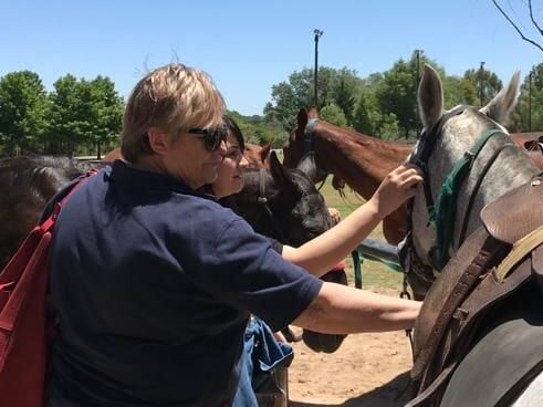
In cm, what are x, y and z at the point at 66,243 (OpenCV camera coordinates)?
(-51, 10, 166)

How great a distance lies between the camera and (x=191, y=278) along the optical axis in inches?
60.2

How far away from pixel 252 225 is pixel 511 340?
277cm

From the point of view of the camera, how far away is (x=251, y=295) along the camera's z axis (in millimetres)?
1506

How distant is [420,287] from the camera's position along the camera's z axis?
148 inches

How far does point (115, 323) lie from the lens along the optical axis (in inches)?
63.0

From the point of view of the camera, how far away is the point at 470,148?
2.34 m

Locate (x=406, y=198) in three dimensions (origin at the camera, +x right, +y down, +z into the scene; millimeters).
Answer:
(467, -17, 2278)

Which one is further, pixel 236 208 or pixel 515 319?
pixel 236 208

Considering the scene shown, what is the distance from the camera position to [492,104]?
2744 millimetres

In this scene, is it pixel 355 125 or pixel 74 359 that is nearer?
pixel 74 359

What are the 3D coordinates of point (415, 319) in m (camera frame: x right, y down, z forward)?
(0.39, 0.31, 1.78)

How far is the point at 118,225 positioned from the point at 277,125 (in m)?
67.8

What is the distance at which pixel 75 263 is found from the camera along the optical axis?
1631mm

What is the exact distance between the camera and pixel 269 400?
2.52 metres

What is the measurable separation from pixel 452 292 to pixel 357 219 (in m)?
0.45

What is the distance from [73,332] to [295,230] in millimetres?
2343

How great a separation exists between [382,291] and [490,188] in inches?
240

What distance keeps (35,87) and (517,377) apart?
7108 cm

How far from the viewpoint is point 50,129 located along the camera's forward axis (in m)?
62.9

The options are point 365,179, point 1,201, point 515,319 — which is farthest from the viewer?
point 365,179

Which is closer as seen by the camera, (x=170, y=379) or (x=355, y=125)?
(x=170, y=379)

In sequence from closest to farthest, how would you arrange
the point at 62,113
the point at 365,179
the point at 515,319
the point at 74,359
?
1. the point at 515,319
2. the point at 74,359
3. the point at 365,179
4. the point at 62,113
